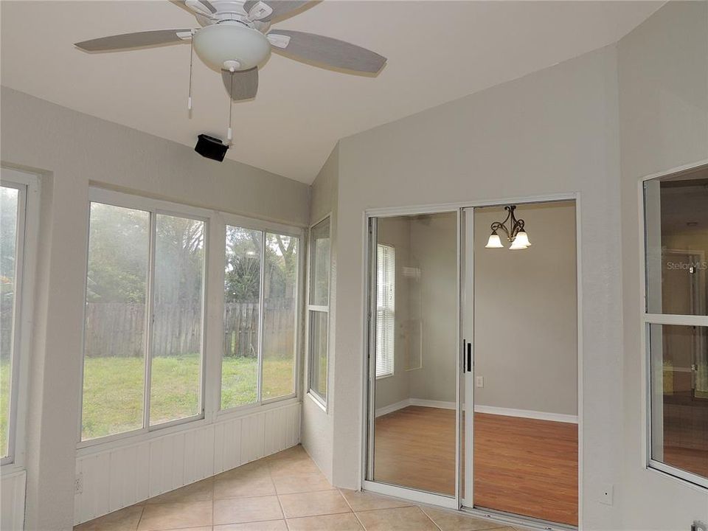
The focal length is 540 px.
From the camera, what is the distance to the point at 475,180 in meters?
3.70

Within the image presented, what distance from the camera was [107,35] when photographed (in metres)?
2.70

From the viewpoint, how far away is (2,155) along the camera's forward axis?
297 centimetres

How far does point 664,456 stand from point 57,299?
11.6ft

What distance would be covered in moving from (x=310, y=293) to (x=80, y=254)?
2231 mm

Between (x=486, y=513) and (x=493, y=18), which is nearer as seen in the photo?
(x=493, y=18)

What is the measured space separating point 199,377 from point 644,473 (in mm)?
3145

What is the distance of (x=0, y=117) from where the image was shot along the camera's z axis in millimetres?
2958

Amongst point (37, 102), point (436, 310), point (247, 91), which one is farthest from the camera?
point (436, 310)

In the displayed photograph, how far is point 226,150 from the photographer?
3.95 metres

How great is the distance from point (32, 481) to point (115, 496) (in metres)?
0.61

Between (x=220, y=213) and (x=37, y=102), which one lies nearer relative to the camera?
(x=37, y=102)

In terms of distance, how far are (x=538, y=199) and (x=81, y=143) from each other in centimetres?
293

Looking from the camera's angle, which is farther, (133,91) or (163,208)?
(163,208)

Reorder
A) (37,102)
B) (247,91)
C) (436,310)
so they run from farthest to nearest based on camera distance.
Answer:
1. (436,310)
2. (37,102)
3. (247,91)

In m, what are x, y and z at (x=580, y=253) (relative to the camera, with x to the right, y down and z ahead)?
(1.39, -0.07, 3.29)

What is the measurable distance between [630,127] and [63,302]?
3530mm

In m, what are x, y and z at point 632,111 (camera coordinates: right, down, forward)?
(1.61, -0.89, 3.10)

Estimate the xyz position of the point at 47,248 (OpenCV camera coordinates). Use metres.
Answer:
(-1.83, -0.10, 3.21)

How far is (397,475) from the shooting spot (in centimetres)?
394

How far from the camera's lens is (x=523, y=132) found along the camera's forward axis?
3550 mm

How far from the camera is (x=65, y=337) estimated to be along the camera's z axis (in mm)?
3275

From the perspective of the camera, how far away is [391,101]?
12.2 feet
